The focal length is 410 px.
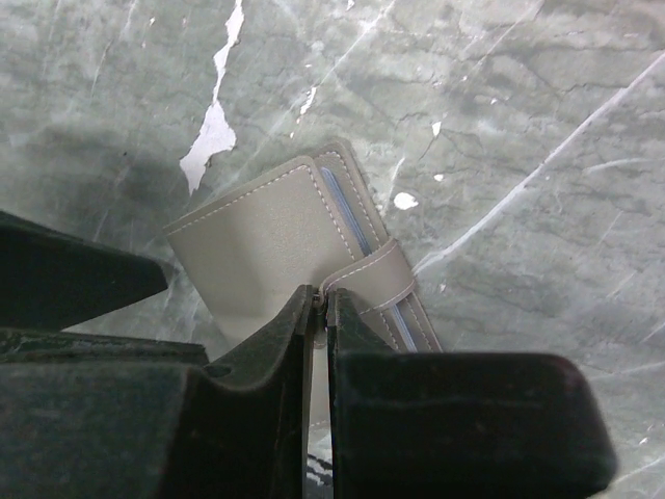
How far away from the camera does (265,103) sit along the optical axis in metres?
0.16

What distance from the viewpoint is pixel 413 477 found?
2.9cm

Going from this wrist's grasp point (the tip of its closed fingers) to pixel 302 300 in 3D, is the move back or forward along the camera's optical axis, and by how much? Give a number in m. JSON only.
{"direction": "back", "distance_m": 0.019}

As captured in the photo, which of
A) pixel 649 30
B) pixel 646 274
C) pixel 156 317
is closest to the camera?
pixel 649 30

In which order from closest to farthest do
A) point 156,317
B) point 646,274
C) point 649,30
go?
point 649,30
point 646,274
point 156,317

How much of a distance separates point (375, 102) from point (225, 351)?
0.13 metres

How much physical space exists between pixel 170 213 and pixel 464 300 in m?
0.13

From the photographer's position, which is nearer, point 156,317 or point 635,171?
point 635,171

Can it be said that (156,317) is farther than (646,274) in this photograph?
Yes

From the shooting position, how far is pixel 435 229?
15.8 cm

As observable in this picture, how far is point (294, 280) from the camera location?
0.546 ft

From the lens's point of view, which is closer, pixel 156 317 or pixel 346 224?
pixel 346 224

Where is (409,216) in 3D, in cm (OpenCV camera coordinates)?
(2.7, -1.2, 15.8)

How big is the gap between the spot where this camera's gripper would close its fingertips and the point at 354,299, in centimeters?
1.2

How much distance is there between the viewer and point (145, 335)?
0.20 m

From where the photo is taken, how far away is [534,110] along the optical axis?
14.0 centimetres

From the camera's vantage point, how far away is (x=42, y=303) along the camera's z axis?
0.15m

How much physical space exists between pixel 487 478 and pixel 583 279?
0.15m

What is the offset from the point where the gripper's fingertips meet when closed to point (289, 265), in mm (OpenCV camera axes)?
(-17, -9, 16)

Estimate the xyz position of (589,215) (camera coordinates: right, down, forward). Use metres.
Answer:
(0.090, -0.011, 0.146)

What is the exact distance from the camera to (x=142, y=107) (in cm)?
16.6

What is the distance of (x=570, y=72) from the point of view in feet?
0.44

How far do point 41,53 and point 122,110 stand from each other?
0.04 meters

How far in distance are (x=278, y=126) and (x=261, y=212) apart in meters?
0.03

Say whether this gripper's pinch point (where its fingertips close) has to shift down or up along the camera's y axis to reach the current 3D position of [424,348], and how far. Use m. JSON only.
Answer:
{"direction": "down", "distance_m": 0.026}

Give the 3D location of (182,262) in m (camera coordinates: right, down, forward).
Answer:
(-0.069, 0.007, 0.179)
